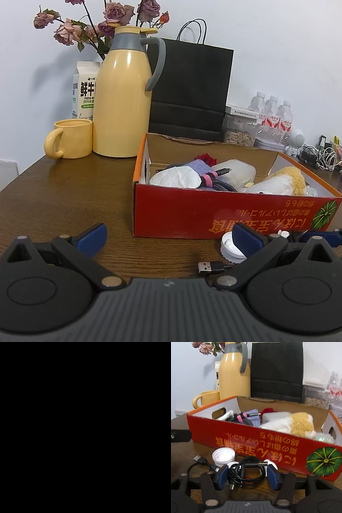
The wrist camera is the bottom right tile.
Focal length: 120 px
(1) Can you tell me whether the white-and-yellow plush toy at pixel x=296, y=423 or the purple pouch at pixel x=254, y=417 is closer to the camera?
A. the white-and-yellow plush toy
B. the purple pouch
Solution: A. the white-and-yellow plush toy
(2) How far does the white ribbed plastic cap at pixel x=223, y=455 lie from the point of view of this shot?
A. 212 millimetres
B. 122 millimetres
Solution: A. 212 millimetres
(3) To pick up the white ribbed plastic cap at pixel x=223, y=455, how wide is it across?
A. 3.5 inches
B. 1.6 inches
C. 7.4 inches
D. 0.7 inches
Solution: B. 1.6 inches
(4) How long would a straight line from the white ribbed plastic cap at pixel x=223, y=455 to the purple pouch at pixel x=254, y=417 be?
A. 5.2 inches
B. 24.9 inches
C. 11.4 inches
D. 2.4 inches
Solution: A. 5.2 inches
